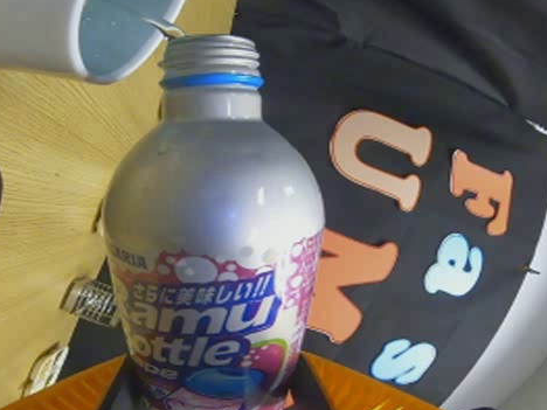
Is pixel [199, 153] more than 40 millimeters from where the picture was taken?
yes

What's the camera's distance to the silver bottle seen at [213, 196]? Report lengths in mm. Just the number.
88

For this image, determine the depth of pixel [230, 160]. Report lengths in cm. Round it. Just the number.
9

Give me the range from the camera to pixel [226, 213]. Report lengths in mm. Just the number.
88

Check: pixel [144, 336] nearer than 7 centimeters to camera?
no

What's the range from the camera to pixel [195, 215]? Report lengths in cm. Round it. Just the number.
9

